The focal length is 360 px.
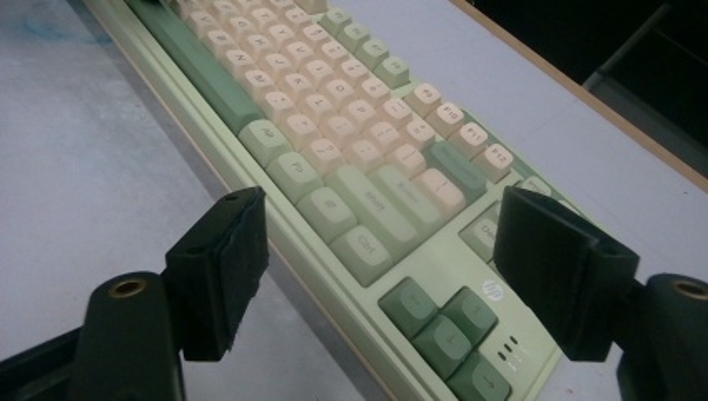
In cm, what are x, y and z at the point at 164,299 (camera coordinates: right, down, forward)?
(-3.3, 1.7, 6.4)

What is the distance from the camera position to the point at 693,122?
4.097 ft

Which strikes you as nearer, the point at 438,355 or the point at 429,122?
the point at 438,355

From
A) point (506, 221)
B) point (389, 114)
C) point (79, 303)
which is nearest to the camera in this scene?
point (506, 221)

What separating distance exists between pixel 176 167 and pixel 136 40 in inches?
3.13

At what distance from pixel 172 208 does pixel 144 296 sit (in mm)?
109

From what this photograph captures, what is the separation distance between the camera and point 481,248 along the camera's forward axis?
169 mm

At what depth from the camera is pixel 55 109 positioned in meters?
0.175

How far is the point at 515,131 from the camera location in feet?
0.990

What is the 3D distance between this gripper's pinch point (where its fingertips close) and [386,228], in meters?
0.045

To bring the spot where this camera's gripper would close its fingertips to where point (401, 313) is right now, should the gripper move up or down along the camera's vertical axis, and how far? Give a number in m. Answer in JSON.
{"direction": "down", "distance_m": 0.034}

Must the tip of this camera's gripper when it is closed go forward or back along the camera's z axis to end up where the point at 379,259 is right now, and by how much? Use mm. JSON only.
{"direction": "forward", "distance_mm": 35}

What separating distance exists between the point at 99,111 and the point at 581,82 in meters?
1.702

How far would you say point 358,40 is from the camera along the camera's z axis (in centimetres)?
23.4

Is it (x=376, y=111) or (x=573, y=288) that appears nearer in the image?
(x=573, y=288)

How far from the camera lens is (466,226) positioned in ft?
0.590

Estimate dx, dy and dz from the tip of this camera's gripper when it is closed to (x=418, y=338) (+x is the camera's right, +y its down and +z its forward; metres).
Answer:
(0.016, 0.044, 0.025)

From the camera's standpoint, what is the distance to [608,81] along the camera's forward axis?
1.374m

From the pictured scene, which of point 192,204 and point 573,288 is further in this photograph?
point 192,204

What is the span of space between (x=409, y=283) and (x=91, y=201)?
0.139 meters

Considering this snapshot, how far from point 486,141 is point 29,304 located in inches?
8.61

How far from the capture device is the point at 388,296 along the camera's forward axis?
144mm

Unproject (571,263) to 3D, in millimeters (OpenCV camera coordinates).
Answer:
(46, 13, 76)

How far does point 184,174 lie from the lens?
0.176 meters

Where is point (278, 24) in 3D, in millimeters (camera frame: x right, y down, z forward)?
(-47, -112, 227)

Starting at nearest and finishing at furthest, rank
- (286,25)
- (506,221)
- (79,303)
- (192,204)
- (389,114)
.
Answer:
1. (506,221)
2. (79,303)
3. (192,204)
4. (389,114)
5. (286,25)

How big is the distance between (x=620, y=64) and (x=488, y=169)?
1534 mm
